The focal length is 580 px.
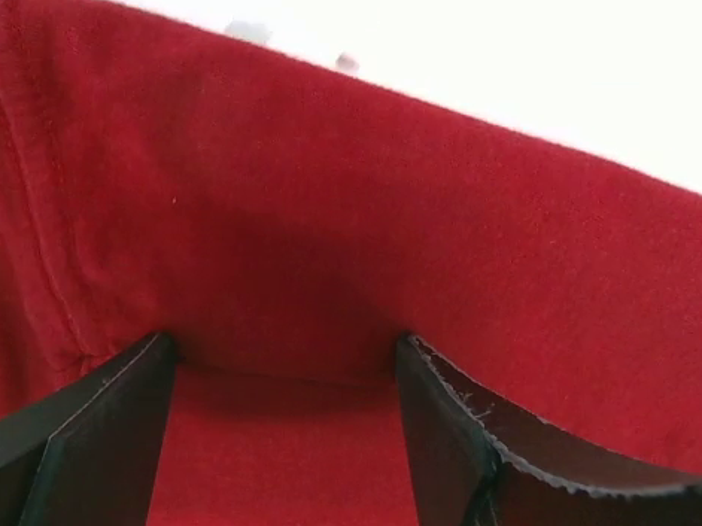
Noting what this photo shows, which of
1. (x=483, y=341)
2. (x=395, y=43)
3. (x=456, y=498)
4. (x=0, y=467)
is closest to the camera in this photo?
(x=0, y=467)

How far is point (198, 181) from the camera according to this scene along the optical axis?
12.2 centimetres

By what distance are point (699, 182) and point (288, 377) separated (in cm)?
10.9

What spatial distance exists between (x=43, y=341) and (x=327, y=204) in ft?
0.246

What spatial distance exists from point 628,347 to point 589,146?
52 millimetres

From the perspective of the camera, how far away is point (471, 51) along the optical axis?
0.412 feet

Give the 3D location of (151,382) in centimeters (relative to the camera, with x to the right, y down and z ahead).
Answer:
(-4.3, 2.6, 12.4)

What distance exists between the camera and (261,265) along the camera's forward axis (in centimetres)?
13.2

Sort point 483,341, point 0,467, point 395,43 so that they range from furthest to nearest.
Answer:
point 483,341
point 395,43
point 0,467

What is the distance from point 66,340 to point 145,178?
0.150 feet

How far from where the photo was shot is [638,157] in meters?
0.136

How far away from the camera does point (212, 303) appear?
134 millimetres

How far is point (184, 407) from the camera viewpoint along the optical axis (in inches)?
5.81

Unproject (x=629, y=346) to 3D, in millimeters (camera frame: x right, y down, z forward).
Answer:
(69, 21, 148)

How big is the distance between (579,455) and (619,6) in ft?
0.312

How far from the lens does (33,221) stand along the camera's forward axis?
12.4 centimetres

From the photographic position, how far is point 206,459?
0.152m

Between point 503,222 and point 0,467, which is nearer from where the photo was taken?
point 0,467

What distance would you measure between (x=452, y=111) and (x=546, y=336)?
60mm

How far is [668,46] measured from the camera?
0.416 ft

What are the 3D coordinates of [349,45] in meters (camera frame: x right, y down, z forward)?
(0.000, -0.047, 0.124)

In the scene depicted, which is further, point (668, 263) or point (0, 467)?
point (668, 263)
